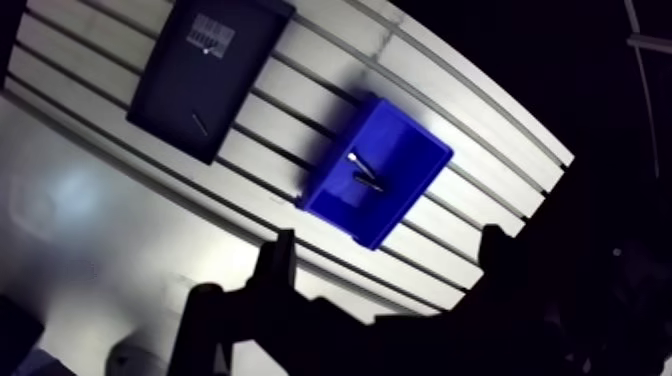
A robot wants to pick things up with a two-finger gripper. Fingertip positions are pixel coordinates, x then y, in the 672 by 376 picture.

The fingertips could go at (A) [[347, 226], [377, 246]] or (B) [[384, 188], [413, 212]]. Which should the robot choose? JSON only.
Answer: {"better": "B", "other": "off_balance"}

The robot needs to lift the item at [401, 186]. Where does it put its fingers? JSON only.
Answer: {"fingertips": [[404, 157], [445, 176]]}

